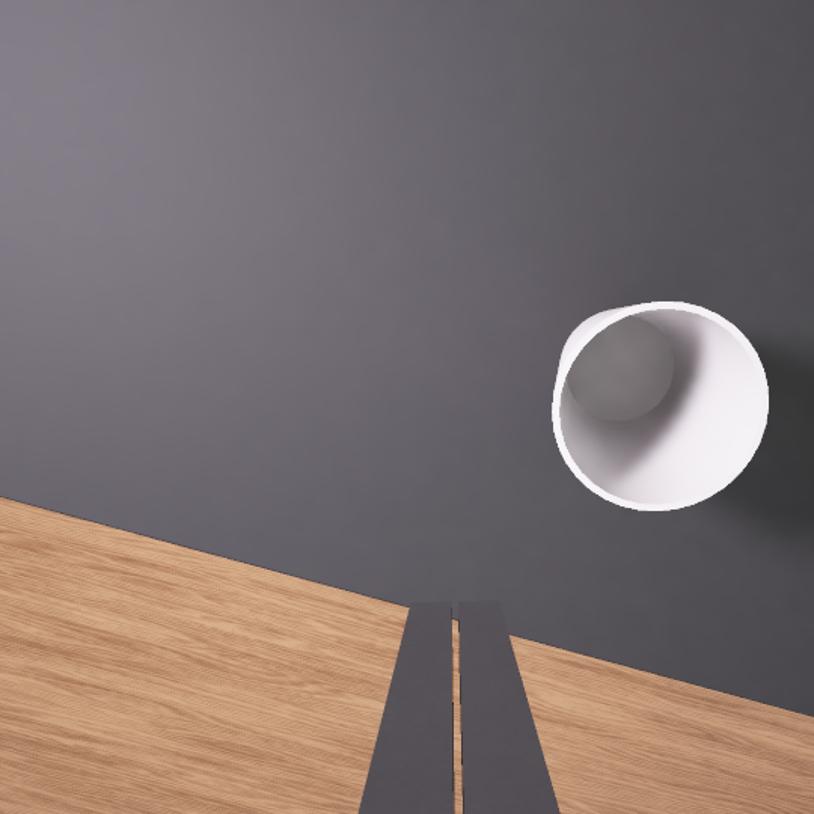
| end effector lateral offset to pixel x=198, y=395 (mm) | left: 138 |
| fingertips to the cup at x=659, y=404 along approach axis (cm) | 29.4 |
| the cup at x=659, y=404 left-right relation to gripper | right |
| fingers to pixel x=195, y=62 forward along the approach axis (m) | 0.304 |
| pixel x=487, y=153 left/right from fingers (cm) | right: 1.9 |
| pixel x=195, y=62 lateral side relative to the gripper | left |
